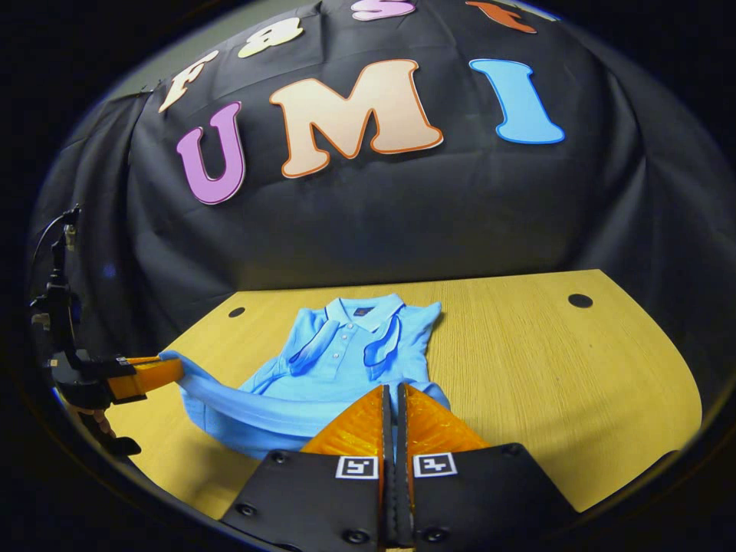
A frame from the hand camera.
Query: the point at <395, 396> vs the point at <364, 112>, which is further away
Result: It's the point at <364, 112>.
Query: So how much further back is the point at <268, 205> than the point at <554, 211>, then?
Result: Just about 13.2 cm.
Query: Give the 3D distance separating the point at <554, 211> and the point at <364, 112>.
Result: My estimate is 47.7 cm.
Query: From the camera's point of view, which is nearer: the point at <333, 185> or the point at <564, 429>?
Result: The point at <564, 429>.
